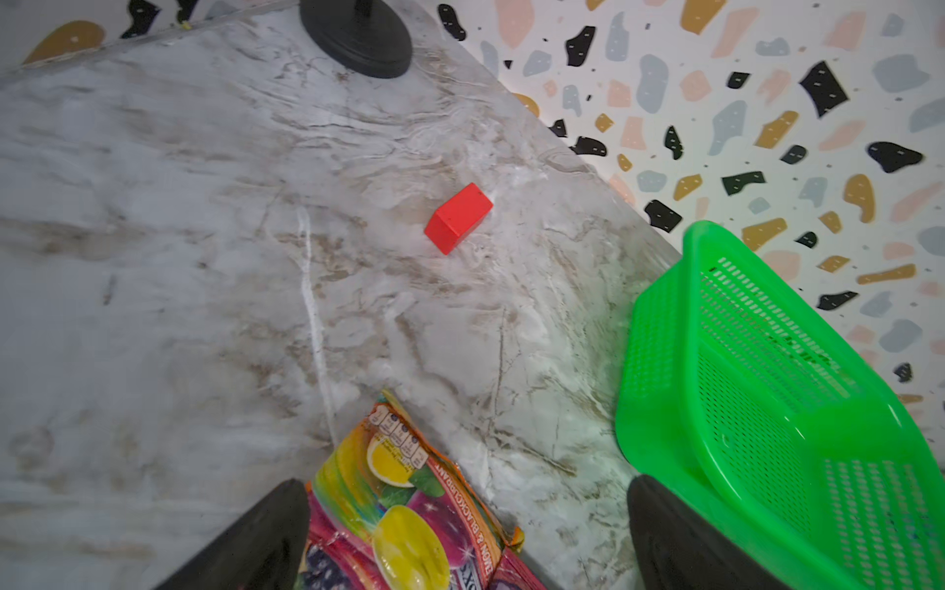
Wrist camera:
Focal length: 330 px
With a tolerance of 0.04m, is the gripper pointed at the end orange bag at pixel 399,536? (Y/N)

N

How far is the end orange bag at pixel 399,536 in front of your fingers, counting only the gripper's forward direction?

0.039m

